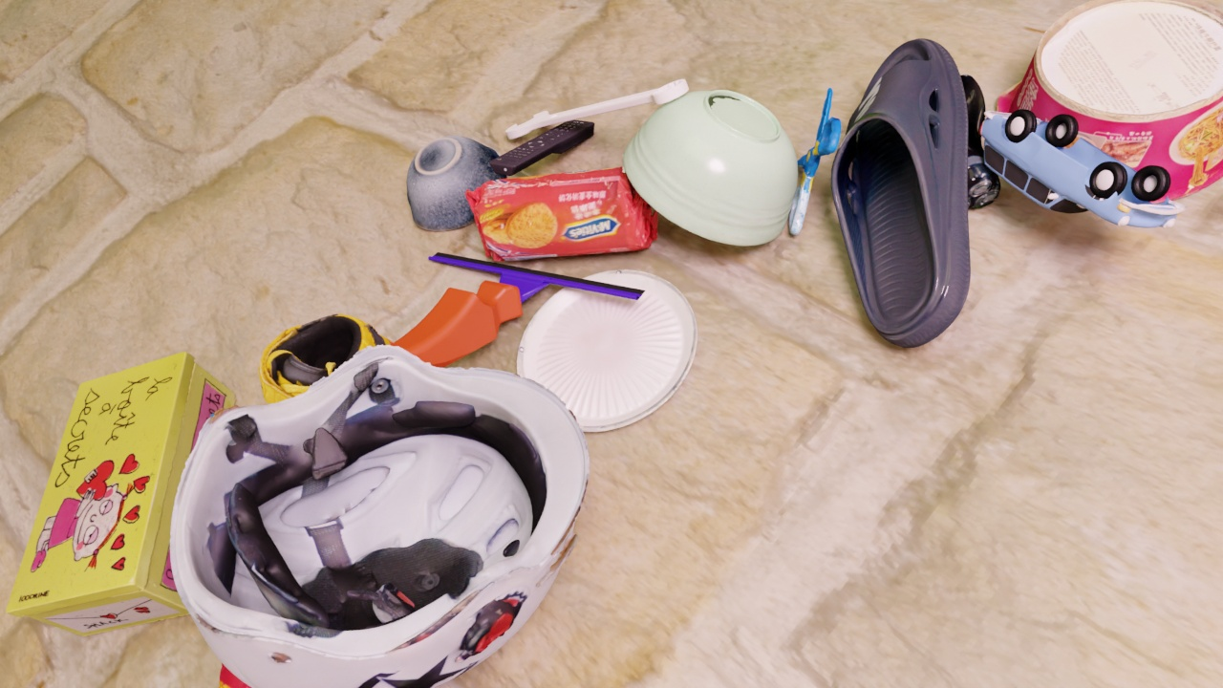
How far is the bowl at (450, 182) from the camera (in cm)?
87.8
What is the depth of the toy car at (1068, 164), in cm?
61.9
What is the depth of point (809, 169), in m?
0.719
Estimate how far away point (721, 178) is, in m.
0.680
